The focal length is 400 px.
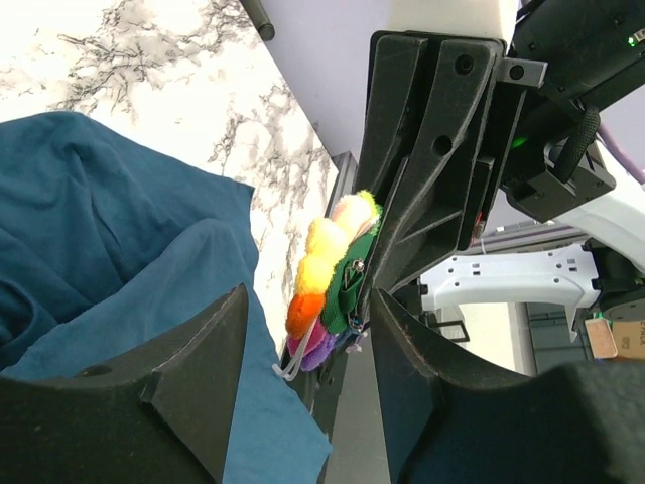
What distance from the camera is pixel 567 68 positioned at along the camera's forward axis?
0.214m

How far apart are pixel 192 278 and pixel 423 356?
0.938 ft

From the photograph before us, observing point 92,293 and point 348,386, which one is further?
point 348,386

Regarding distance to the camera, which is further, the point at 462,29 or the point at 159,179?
the point at 159,179

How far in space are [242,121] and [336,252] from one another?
0.399 metres

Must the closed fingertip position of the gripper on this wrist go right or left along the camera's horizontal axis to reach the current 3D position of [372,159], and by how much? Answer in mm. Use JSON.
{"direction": "right", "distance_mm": 28}

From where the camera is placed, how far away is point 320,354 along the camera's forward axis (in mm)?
155

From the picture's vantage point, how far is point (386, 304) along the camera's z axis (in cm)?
12.3

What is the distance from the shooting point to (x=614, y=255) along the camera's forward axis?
0.423m

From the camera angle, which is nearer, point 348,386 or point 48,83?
point 48,83

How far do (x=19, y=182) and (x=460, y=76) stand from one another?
27.2cm

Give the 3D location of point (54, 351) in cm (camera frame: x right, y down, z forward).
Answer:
(-11.4, 4.4, 16.4)

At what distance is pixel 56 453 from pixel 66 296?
0.250m

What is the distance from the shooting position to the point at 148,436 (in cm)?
6.5

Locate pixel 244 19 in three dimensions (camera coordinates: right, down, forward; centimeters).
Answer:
(-11.1, -31.0, 53.5)

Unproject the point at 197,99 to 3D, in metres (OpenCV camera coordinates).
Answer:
(-0.139, -0.159, 0.424)

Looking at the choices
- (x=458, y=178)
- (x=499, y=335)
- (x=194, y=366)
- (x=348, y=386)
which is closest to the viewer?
(x=194, y=366)

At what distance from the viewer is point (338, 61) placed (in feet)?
2.024

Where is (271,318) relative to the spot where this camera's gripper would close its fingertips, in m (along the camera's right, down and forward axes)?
(-0.057, 0.064, 0.314)

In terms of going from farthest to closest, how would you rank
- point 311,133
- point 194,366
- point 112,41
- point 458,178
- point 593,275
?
point 311,133, point 593,275, point 112,41, point 458,178, point 194,366

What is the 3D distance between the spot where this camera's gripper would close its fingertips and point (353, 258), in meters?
0.023

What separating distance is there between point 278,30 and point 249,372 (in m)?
0.500

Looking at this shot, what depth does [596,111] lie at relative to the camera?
0.232m

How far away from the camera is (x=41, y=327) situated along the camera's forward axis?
0.754 ft

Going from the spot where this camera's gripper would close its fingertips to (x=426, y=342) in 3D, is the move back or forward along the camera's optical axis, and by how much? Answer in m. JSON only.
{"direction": "back", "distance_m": 0.058}

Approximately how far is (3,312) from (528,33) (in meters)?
0.334

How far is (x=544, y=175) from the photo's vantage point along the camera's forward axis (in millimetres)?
250
